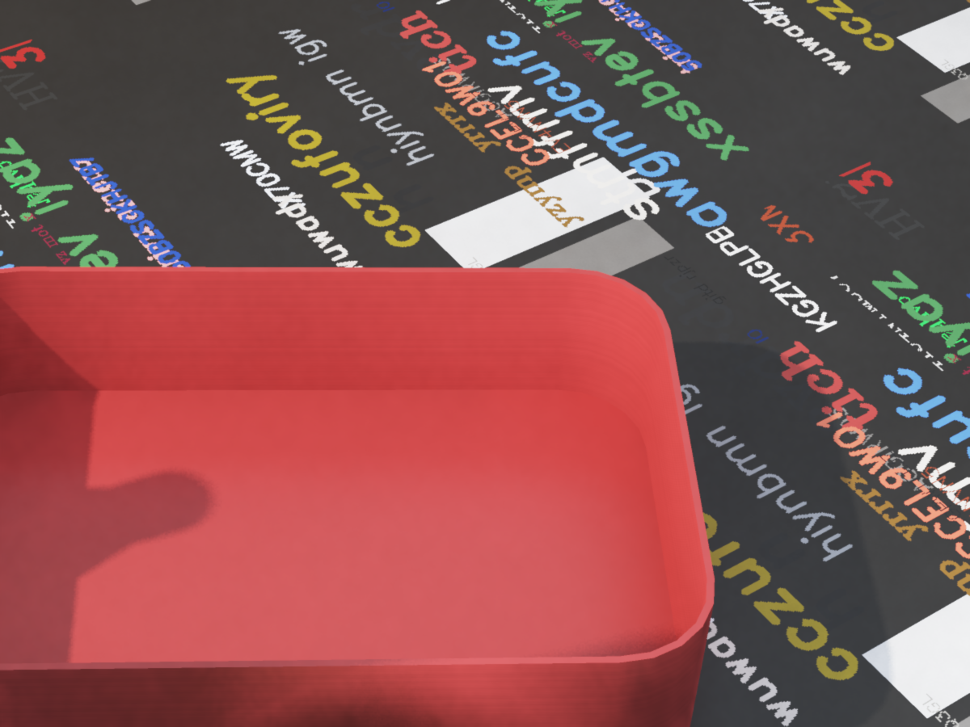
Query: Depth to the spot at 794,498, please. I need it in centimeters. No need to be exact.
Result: 91 centimeters
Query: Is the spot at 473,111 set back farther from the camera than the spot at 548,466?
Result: yes
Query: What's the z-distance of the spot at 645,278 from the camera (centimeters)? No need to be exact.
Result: 101 centimeters
